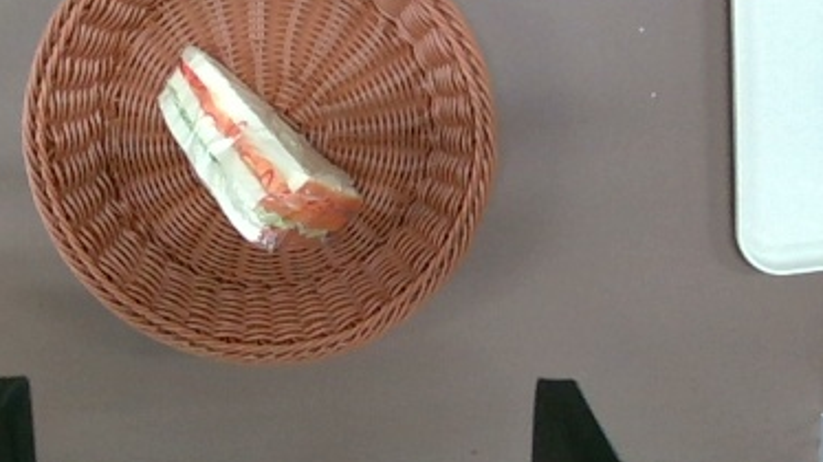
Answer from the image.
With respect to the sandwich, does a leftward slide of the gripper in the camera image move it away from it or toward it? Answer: toward it
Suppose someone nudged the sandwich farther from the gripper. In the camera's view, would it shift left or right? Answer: left
